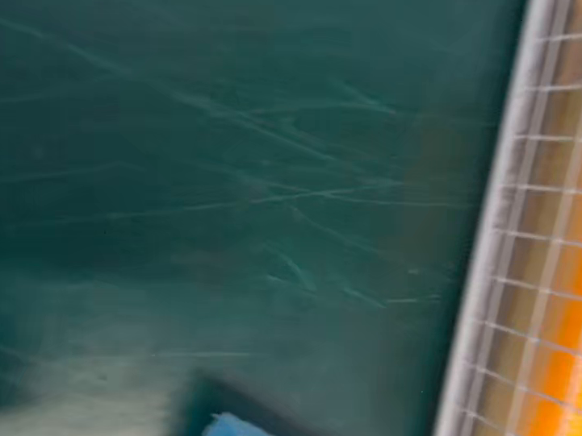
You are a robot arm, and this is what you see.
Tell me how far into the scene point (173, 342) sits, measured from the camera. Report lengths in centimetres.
Close to 12.3 cm.
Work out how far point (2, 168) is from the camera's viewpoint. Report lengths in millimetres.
It's roughly 97 mm from the lens.
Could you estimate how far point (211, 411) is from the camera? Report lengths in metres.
It's roughly 0.132 m from the lens.
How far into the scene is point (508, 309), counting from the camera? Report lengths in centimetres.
The depth is 16.5 cm.
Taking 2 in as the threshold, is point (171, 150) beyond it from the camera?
Yes
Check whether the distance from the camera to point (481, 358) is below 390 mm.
Yes
